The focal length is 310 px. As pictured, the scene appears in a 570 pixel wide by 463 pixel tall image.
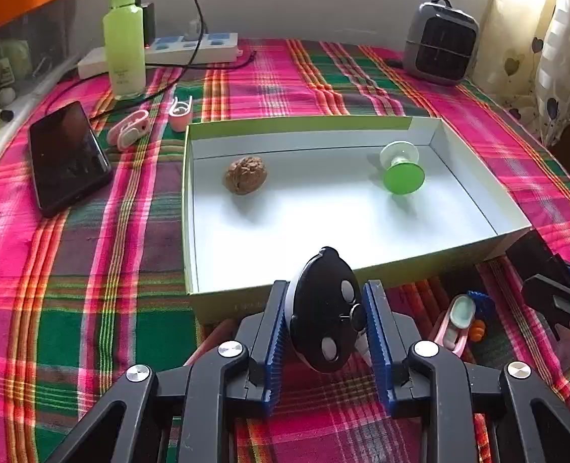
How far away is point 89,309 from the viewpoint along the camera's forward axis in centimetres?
16.1

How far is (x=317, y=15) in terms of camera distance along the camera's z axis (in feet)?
1.69

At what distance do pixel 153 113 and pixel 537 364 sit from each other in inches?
16.14

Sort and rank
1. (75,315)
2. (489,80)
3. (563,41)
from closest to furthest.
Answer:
(75,315), (563,41), (489,80)

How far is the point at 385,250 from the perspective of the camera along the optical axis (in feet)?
0.67

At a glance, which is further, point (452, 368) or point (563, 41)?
point (563, 41)

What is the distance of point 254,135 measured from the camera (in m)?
0.24

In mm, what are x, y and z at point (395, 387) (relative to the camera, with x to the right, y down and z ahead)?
(27, 40, 68)

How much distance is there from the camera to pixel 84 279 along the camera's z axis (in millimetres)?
173

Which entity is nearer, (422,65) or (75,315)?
(75,315)

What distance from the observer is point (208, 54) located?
375mm

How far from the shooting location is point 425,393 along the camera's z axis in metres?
0.06

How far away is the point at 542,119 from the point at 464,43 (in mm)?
297

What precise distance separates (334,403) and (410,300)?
0.265ft

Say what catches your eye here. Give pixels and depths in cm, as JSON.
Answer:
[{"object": "shallow box", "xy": [473, 176], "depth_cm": 23.7}, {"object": "plaid tablecloth", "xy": [74, 322], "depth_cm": 15.4}, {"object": "walnut", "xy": [246, 174], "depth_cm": 21.0}]

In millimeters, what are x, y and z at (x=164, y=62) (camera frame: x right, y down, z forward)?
(-177, -230, 367)

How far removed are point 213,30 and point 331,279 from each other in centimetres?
58.9

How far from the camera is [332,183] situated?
241 mm
